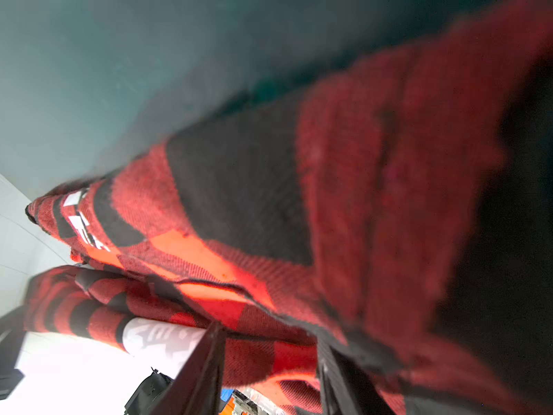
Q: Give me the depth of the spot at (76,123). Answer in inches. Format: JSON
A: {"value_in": 3.7}
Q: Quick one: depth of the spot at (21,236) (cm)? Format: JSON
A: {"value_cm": 52.6}
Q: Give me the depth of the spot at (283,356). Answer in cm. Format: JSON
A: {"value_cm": 10.3}
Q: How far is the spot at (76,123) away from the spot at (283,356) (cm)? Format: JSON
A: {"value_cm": 12.9}
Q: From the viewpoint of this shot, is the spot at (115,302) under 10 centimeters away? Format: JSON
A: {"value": false}
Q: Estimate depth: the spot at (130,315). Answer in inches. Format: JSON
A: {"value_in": 6.9}
